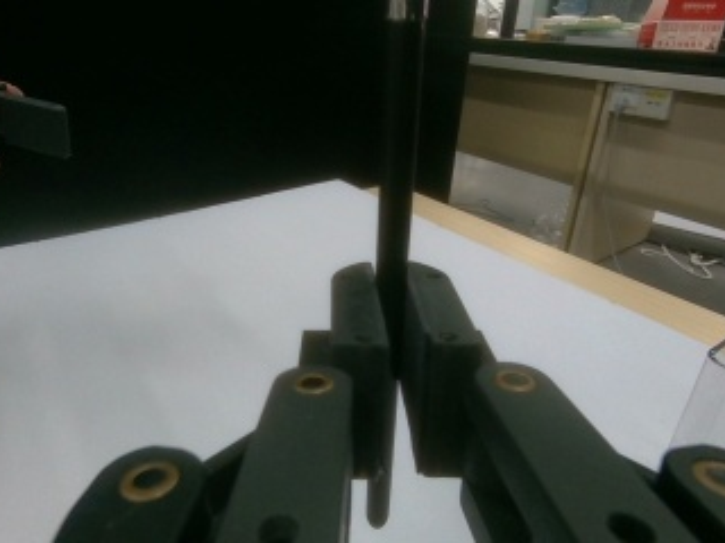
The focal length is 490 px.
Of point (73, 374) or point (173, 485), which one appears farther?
point (73, 374)

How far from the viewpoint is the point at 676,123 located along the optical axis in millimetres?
1375

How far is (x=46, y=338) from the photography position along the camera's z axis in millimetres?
339

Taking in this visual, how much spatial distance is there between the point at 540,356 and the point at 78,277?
1.240 ft

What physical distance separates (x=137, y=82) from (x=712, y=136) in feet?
4.552

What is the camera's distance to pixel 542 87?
64.43 inches

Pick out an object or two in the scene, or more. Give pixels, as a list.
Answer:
- stick (399,170)

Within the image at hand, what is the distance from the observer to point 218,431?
0.272 metres

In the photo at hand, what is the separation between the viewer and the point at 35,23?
596 millimetres

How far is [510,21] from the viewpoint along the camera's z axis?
5.713 ft

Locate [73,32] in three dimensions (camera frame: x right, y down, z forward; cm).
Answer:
(-38.4, -31.8, 63.3)

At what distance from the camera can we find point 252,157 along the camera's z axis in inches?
35.36

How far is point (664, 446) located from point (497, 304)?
15.4cm

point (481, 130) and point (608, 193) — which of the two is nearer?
point (608, 193)

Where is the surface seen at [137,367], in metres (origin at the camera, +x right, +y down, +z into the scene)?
(-0.149, 0.064, 0.317)

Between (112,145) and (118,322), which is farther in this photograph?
(112,145)

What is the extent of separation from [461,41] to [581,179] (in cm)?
64.2

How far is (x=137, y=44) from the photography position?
697mm
